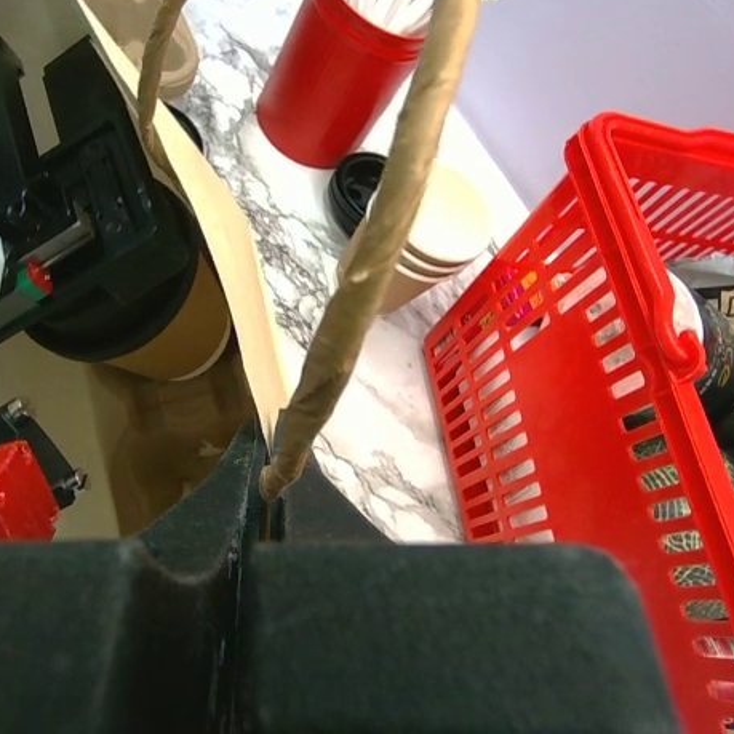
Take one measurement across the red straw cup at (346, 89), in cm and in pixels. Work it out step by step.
Actual size ~ 9.8 cm
Endpoints: (284, 46), (382, 113)
Size in pixels = sqrt((382 - 284)**2 + (113 - 46)**2) = 119 px
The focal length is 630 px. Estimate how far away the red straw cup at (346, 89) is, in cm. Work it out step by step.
Depth = focal length * actual size / size in pixels = 630 * 9.8 / 119 = 51.9 cm
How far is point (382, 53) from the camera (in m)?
0.472
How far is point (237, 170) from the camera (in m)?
0.548
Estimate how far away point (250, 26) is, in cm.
62.9
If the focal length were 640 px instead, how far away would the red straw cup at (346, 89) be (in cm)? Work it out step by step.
Depth = focal length * actual size / size in pixels = 640 * 9.8 / 119 = 52.7 cm
